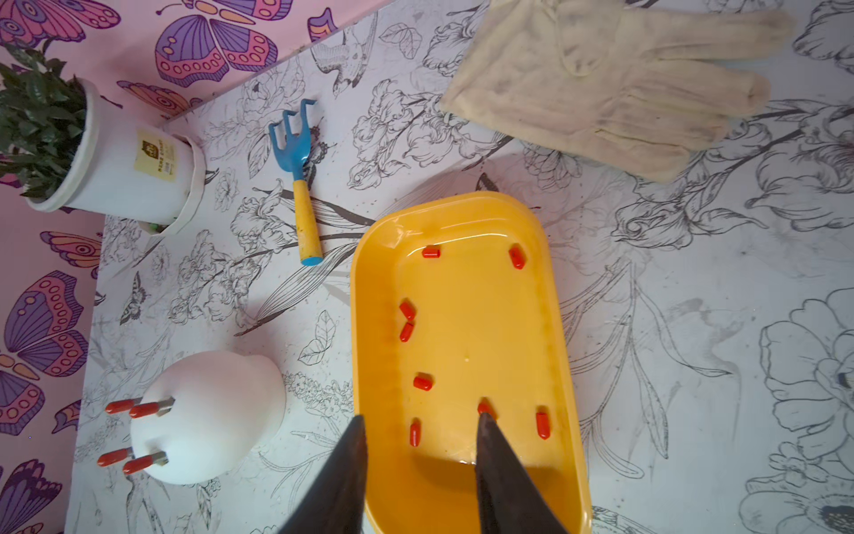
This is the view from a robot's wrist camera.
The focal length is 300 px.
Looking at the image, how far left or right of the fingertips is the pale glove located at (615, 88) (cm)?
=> 16.9 centimetres right
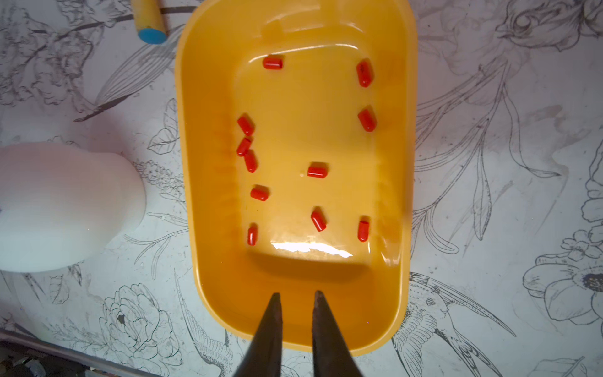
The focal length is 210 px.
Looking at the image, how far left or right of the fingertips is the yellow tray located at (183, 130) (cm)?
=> 8.8 centimetres left
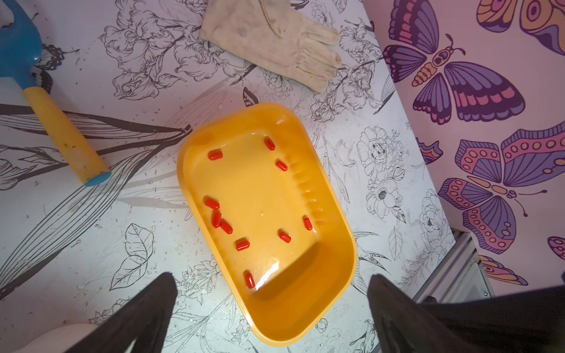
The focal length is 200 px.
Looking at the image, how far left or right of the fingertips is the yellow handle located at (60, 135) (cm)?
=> 21.0 centimetres left
